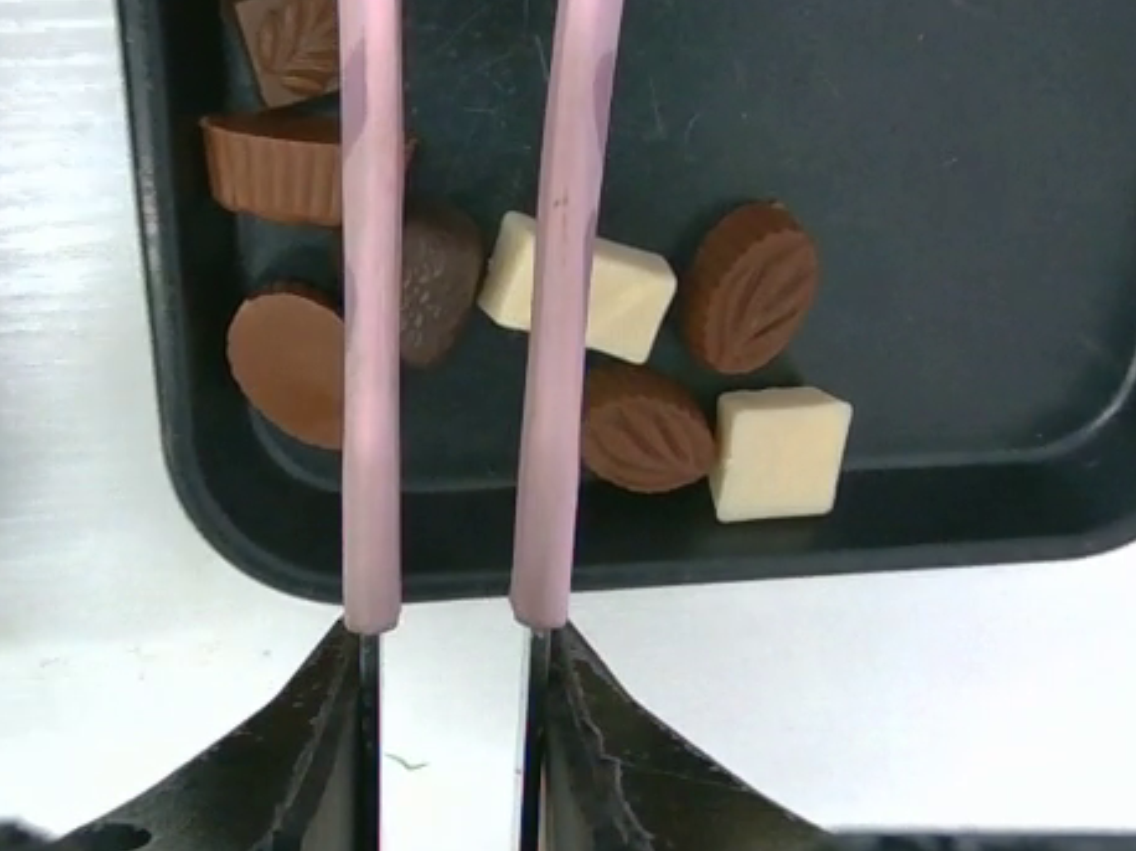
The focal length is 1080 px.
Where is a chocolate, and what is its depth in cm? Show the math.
Pixel: (752, 284)
Endpoints: (709, 367), (787, 212)
Apparent span = sqrt((787 - 709)^2 + (367 - 212)^2) = 174 px
True span ≈ 3.4 cm
Distance from the camera = focal length * true span / apparent span = 1080 * 3.4 / 174 = 21.1 cm
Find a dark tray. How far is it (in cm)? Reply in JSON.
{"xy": [1052, 100], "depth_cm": 22.3}
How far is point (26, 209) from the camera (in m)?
0.199
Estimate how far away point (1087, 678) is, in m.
0.306
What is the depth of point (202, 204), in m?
0.191
